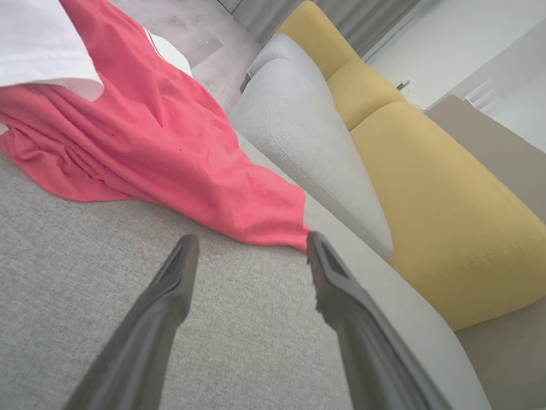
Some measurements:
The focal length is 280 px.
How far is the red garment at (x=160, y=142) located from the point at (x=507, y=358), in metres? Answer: Approximately 1.083 m.
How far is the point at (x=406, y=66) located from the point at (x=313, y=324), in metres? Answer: Approximately 2.742 m.
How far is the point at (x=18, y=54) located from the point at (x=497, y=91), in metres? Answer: Approximately 2.324 m.
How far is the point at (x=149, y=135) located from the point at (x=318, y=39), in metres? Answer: Approximately 2.880 m.
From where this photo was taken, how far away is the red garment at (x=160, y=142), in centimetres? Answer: That's 17.2 cm.
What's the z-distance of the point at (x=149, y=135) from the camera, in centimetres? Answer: It's roughly 16.9 cm from the lens.
